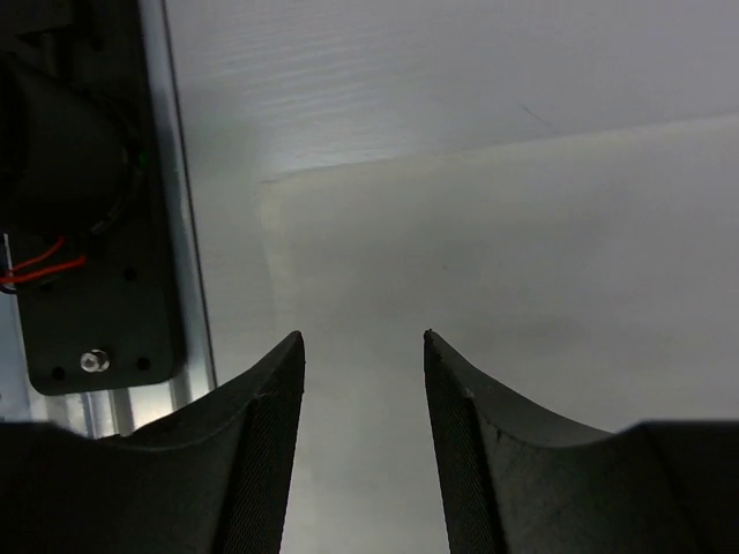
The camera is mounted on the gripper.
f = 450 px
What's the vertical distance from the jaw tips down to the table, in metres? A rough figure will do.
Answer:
0.06 m
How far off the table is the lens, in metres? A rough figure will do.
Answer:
0.21 m
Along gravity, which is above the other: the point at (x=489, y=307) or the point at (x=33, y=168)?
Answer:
the point at (x=33, y=168)
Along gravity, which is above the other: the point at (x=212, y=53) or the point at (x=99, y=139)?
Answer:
the point at (x=99, y=139)
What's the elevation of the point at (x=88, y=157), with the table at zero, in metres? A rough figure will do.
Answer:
0.04 m
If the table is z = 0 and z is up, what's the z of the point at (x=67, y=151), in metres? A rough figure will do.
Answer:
0.05 m
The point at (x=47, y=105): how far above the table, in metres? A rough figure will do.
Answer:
0.06 m
